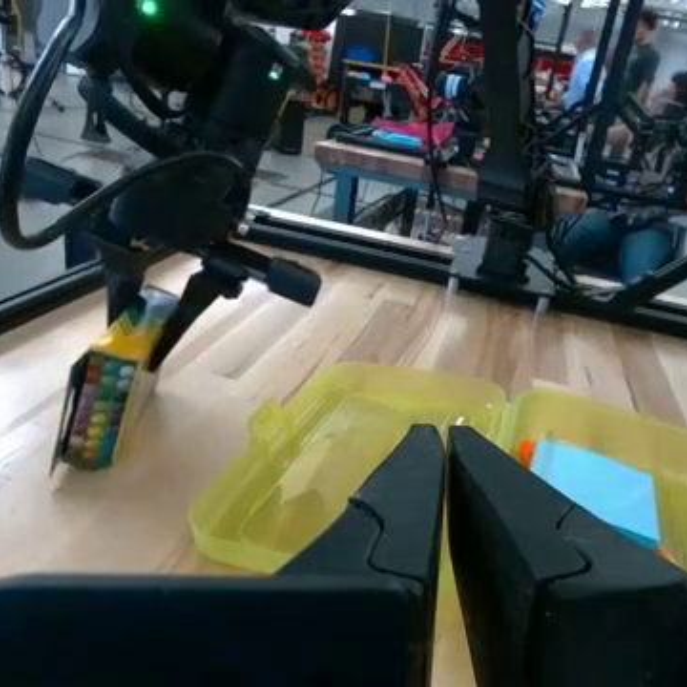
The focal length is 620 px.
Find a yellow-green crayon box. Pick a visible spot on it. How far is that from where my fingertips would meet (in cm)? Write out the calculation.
Where the fingertips would meet: pixel (455, 457), depth ≈ 11.0 cm
Yellow-green crayon box: pixel (111, 382), depth ≈ 33.2 cm
Forward = object depth - fingertip depth = 33.2 - 11.0 = 22.2 cm
Right of the fingertips ≈ -16.4 cm
Down from the fingertips ≈ -0.1 cm
Straight-line distance = sqrt(forward^2 + right^2 + down^2) = sqrt(22.2^2 + (-16.4)^2 + (-0.1)^2) = 27.6 cm
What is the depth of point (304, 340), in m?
0.54
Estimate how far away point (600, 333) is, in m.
0.68
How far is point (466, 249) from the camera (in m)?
0.79
